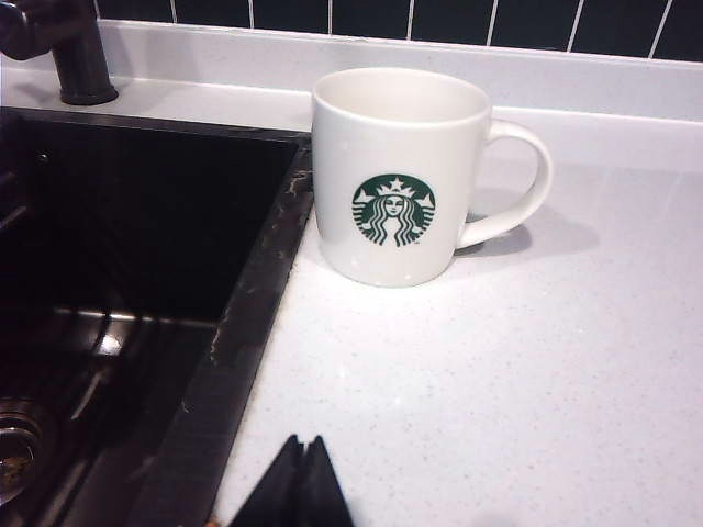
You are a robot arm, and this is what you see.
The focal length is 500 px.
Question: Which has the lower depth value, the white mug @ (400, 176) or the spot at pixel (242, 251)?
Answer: The white mug @ (400, 176) is the nearer one.

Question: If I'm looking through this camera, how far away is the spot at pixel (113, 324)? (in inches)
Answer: Close to 19.4 in.

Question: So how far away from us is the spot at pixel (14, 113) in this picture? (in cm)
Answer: 41.3 cm.

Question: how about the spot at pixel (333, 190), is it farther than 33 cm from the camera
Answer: no

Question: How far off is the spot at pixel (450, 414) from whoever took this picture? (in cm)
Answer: Somewhere near 20.0 cm.

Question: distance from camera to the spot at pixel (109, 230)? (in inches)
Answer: Depth: 18.0 in.

